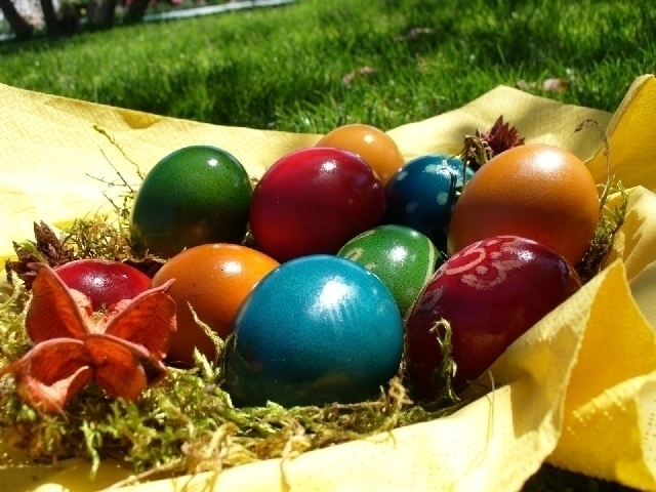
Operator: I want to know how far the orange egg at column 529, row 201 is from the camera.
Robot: 40.1 centimeters
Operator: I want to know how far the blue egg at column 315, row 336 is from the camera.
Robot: 35.4 centimeters
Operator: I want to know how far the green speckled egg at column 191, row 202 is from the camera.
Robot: 44.1 centimeters
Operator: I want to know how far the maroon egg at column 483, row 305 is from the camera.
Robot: 36.2 centimeters
